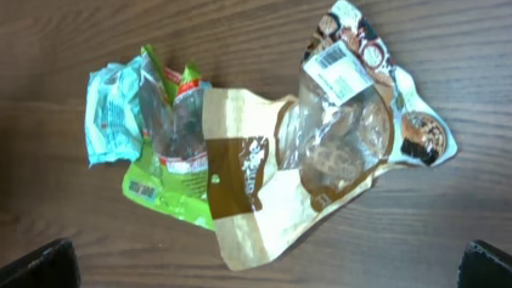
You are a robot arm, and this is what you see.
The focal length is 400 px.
Query: Which direction, left or right, aligns the end effector with the green snack bag @ <166, 178>?
Result: left
Query: Exercise: find the lateral displacement from the fingertips to the white printed label @ <333, 68>. Use mm.
Result: 53 mm right
Query: In gripper-forward terms, how far away is the white printed label @ <333, 68> from the tips (mm)?
Result: 233 mm
Query: Report the distance the green snack bag @ <166, 178> lies ahead of the fingertips along the gripper's heading. Use mm.
Result: 257 mm
